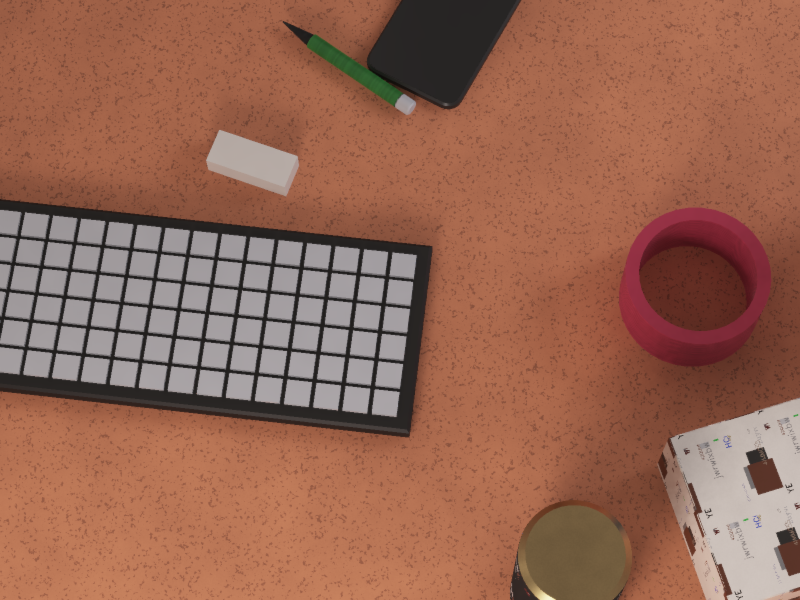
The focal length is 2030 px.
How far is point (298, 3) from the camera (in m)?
1.424
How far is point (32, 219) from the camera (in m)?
1.354
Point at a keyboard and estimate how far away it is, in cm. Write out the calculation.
Position in the image: (211, 317)
Endpoints: (195, 413), (216, 223)
Size in the image = √((216 − 195)² + (413 − 223)²) = 191 px
Physical size ≈ 13.1 cm
Distance from the camera = focal length × physical size ÷ size in the image = 2030 × 13.1 ÷ 191 = 139.2 cm
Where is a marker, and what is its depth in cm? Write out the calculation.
Position in the image: (354, 70)
Endpoints: (283, 21), (413, 109)
Size in the image = √((413 − 283)² + (109 − 21)²) = 157 px
Physical size ≈ 11.3 cm
Distance from the camera = focal length × physical size ÷ size in the image = 2030 × 11.3 ÷ 157 = 146.1 cm
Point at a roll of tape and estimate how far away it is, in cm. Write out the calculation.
Position in the image: (716, 240)
Endpoints: (669, 362), (719, 211)
Size in the image = √((719 − 669)² + (362 − 211)²) = 159 px
Physical size ≈ 10.4 cm
Distance from the camera = focal length × physical size ÷ size in the image = 2030 × 10.4 ÷ 159 = 132.8 cm
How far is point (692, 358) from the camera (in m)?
1.316
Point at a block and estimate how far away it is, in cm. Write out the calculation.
Position in the image: (252, 162)
Endpoints: (211, 148), (293, 176)
Size in the image = √((293 − 211)² + (176 − 148)²) = 87 px
Physical size ≈ 5.9 cm
Distance from the camera = focal length × physical size ÷ size in the image = 2030 × 5.9 ÷ 87 = 137.7 cm
